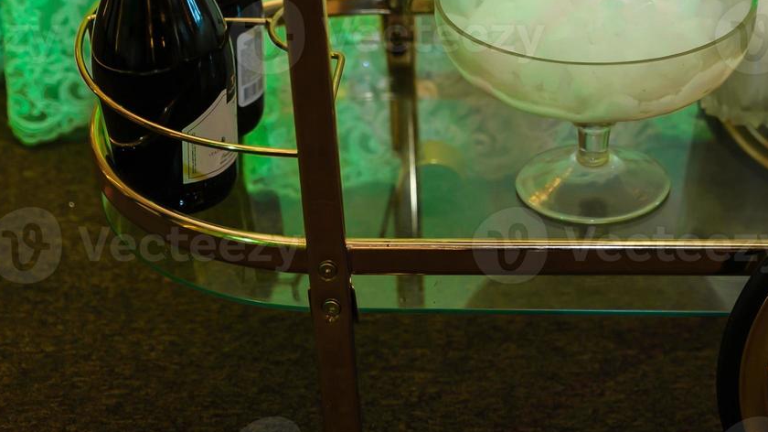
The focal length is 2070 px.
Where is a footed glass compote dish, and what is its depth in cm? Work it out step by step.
Location: (595, 52)
Opposite edges: (448, 52), (746, 47)
Span in the image = sqrt((746 - 448)^2 + (52 - 47)^2) = 298 px
Real span: about 20.5 cm
Distance from the camera = focal length * real span / span in the image = 2070 * 20.5 / 298 = 142.4 cm
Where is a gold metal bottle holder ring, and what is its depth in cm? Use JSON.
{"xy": [272, 32], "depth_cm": 143.1}
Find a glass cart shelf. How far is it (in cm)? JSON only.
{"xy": [698, 203], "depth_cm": 145.1}
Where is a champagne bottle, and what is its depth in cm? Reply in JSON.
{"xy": [156, 18], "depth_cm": 142.5}
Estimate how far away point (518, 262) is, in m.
1.345
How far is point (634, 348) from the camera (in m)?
1.669
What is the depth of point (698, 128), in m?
1.548
